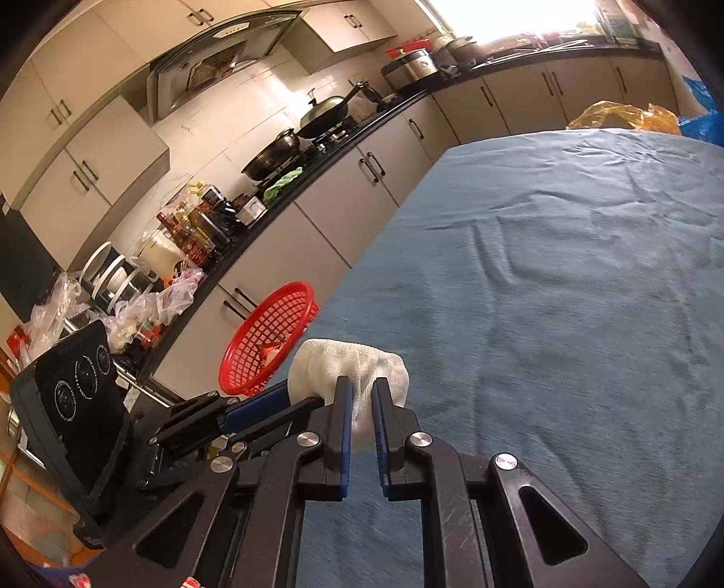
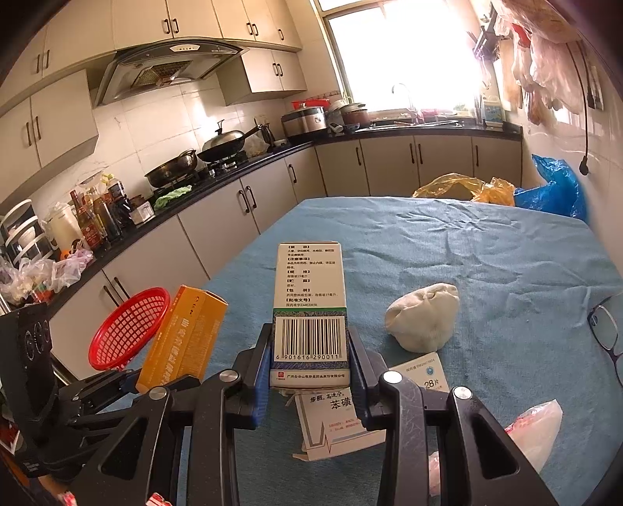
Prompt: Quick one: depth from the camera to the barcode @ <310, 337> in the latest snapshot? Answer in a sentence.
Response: Seen from the camera, the barcode @ <310, 337> in the latest snapshot lies at a depth of 0.101 m.

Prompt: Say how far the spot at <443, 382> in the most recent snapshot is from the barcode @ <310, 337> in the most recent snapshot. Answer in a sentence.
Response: The distance of the spot at <443, 382> in the most recent snapshot from the barcode @ <310, 337> in the most recent snapshot is about 0.118 m.

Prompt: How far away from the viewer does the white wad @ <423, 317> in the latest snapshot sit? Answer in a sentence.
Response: The estimated depth of the white wad @ <423, 317> in the latest snapshot from the camera is 0.170 m.

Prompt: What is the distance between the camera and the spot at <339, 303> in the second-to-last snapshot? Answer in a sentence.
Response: From where the picture was taken, the spot at <339, 303> in the second-to-last snapshot is about 0.331 m away.

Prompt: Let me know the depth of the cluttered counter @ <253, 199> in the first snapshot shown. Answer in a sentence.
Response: The cluttered counter @ <253, 199> in the first snapshot shown is at a depth of 0.878 m.

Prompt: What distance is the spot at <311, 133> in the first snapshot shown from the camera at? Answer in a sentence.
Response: The spot at <311, 133> in the first snapshot shown has a depth from the camera of 1.191 m.

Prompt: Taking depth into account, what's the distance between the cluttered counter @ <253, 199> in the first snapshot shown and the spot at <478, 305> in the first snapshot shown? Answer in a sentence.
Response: Taking depth into account, the cluttered counter @ <253, 199> in the first snapshot shown and the spot at <478, 305> in the first snapshot shown are 0.904 m apart.

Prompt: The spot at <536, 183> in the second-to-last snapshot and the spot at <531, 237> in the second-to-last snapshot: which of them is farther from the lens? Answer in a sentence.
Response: Between the spot at <536, 183> in the second-to-last snapshot and the spot at <531, 237> in the second-to-last snapshot, the greater distance from the camera belongs to the spot at <536, 183> in the second-to-last snapshot.

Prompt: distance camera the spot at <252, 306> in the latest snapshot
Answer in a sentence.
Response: Looking through the camera, the spot at <252, 306> in the latest snapshot is about 0.299 m away.

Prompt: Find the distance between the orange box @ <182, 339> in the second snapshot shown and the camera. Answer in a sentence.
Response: The camera depth at the orange box @ <182, 339> in the second snapshot shown is 0.153 m.

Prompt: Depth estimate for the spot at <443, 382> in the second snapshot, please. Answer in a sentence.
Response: In camera coordinates, the spot at <443, 382> in the second snapshot has a depth of 0.140 m.

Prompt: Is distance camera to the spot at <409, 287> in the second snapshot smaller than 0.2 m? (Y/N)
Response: N

